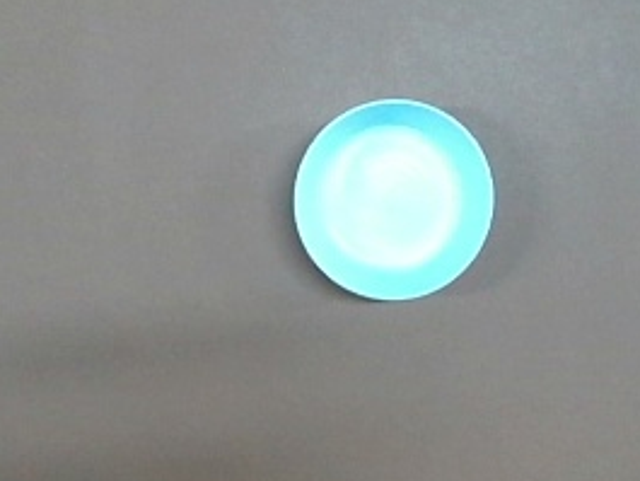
Prompt: If I'm looking through this camera, how far away is the point at (119, 143) in centimeters?
Response: It's 61.1 centimetres away.

Prompt: How far would I have to move to get from the point at (95, 296) to the point at (498, 32) in a straight line in centimeters?
Response: I get 30.9 centimetres.

Prompt: Give me the depth of the point at (336, 97). In centimeters, please.
Response: Maybe 60.7 centimetres.

Prompt: Range to the point at (503, 199) in centimeters?
Response: That's 61.0 centimetres.

